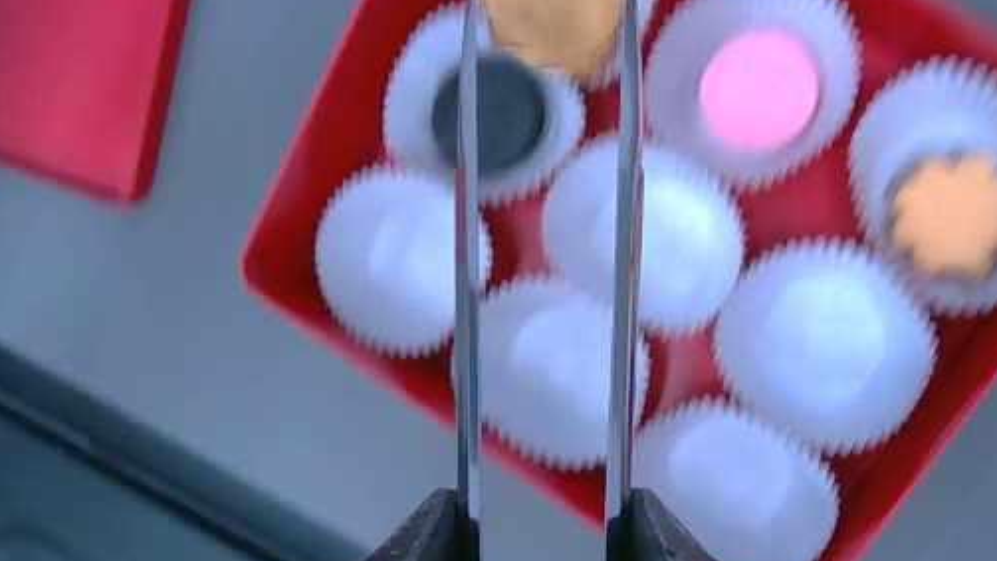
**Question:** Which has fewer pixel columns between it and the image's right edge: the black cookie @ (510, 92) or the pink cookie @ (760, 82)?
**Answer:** The pink cookie

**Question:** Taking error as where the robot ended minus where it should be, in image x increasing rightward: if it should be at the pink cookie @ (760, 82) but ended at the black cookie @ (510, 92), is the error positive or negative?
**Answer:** Negative

